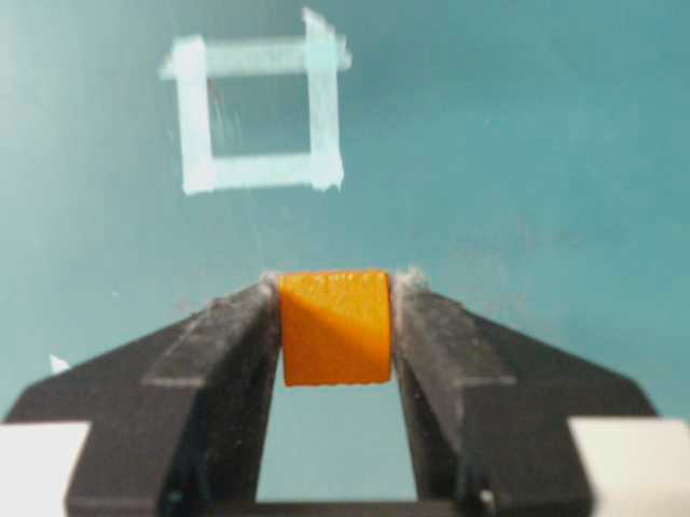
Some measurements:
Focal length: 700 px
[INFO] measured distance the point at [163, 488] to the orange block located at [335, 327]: 6.7 centimeters.
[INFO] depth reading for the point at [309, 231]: 29.0 centimeters.
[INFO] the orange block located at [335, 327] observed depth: 14.1 centimeters.
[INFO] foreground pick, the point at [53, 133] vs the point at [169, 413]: The point at [169, 413].
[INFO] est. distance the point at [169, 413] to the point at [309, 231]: 21.0 centimeters.
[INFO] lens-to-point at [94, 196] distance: 28.7 centimeters.
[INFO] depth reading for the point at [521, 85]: 28.9 centimeters.
